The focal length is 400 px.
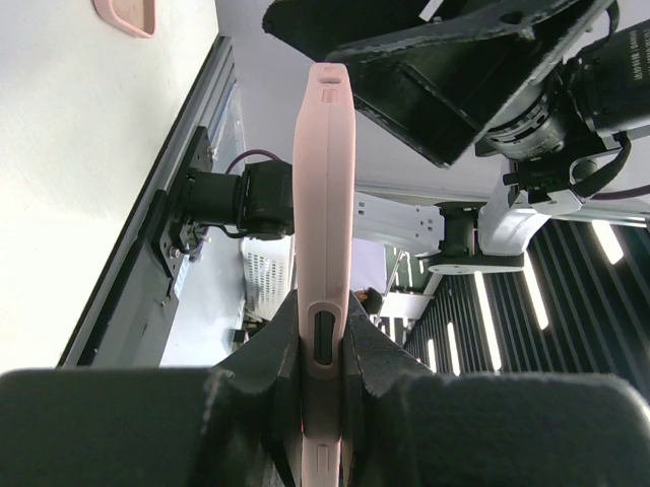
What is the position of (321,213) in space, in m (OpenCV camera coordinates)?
(-0.001, -0.007, 0.083)

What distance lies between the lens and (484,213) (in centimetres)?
46.7

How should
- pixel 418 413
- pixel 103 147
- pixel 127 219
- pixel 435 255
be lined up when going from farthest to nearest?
pixel 435 255 > pixel 127 219 > pixel 103 147 > pixel 418 413

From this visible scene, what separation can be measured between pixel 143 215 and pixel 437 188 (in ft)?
2.184

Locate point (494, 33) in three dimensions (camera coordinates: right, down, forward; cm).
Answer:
(6.5, -8.4, 15.3)

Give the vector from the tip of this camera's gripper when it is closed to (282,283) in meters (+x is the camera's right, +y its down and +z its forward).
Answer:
(-0.102, 0.062, 0.782)

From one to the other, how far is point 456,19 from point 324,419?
15.4 centimetres

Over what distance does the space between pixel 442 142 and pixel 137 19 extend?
0.939ft

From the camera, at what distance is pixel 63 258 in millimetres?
262

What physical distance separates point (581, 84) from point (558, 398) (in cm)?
26.3

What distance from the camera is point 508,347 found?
11.785 feet

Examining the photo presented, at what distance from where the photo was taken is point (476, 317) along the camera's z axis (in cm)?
425.8

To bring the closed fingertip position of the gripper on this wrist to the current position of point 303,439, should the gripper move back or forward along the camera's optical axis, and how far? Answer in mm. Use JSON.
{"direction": "back", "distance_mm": 41}

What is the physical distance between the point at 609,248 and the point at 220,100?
107.26 inches

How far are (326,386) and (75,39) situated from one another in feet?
0.913

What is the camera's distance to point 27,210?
0.739ft

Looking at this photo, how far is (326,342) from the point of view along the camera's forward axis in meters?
0.097

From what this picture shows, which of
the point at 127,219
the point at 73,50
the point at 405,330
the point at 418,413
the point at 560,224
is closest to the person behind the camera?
the point at 418,413

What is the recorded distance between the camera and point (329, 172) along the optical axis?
0.079m

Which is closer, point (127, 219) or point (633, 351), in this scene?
point (127, 219)

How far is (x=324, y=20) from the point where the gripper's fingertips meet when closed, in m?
0.131

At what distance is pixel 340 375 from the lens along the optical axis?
0.101 m

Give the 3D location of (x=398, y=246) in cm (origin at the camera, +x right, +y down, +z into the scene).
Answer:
(9.3, -0.5, 52.0)

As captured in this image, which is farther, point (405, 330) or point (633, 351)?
point (405, 330)

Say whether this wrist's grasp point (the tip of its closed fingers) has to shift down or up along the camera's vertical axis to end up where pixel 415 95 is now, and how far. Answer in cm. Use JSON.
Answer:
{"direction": "up", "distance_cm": 8.2}

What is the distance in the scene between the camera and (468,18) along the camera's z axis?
0.156 meters

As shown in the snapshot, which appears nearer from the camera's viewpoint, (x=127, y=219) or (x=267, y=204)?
(x=127, y=219)
